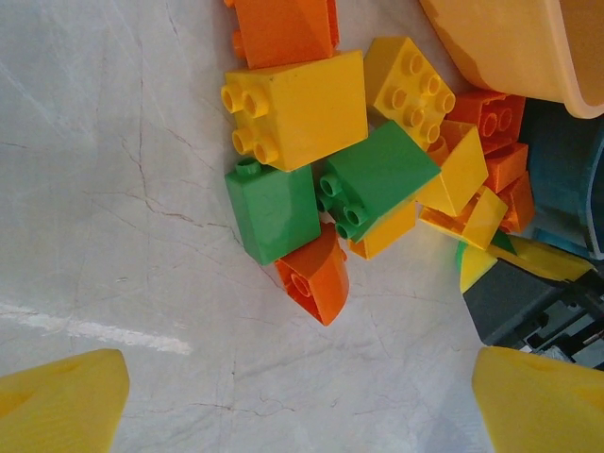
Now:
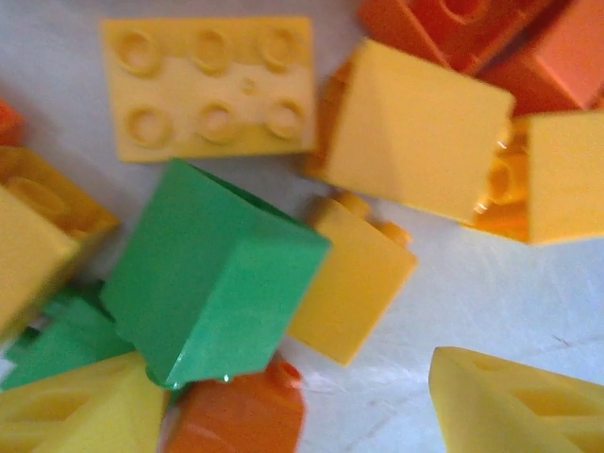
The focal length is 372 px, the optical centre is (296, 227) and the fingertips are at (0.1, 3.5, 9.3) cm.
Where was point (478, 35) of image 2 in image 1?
[485, 143]
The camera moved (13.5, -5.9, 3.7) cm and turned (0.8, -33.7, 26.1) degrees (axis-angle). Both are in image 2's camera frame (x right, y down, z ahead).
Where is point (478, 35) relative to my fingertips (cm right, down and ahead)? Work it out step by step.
Same point in image 1: (485, 143)
Lens distortion: small
Corrected for the turn = (485, 143) rotated by (-0.8, 33.7, -26.1) degrees = (807, -105)
Parallax in x = 807 - 478 = 329 px
Pixels from centre = 807 - 296 = 511 px
Depth = (focal length * move right - pixels from centre * move ahead) / parallax = (372 * 13.5 - 511 * 3.7) / 329 = (5022 - 1890.7) / 329 = 3131.3 / 329 = 9.5 cm
Right of the camera = (x - centre x) * depth / focal length = (478 - 296) * 9.5 / 372 = 4.6 cm
Down from the camera = (y - centre y) * depth / focal length = (35 - 227) * 9.5 / 372 = -4.9 cm
From the fingertips = (right, down, depth) - fingertips = (4.6, -4.9, 9.5) - (0.1, 3.5, 9.3) = (4.5, -8.4, 0.2) cm
If I closed now, would that point be between the fingertips? no
